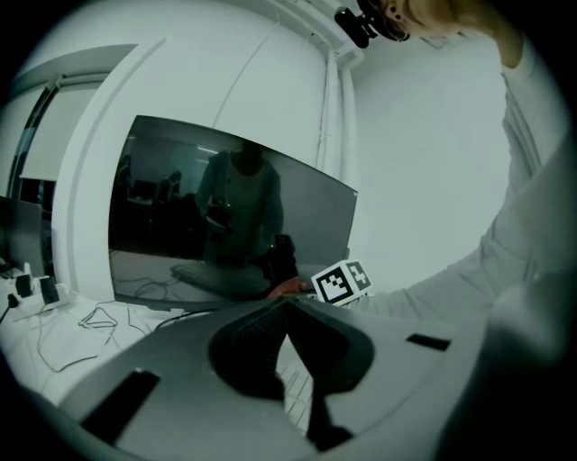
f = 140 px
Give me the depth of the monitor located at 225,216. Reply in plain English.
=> It's 243mm away.
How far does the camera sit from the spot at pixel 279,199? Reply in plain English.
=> The camera is 293mm from the spot at pixel 279,199.
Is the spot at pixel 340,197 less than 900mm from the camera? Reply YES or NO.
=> YES
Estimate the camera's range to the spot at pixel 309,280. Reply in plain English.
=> It's roughly 375mm from the lens.
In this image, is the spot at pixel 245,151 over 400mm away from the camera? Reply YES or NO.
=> NO
